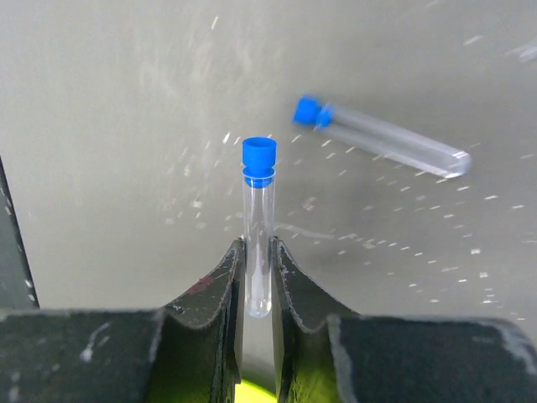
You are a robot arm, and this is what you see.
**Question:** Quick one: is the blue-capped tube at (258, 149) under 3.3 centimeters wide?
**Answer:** yes

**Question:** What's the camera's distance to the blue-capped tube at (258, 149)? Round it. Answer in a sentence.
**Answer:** It's roughly 11 centimeters from the lens.

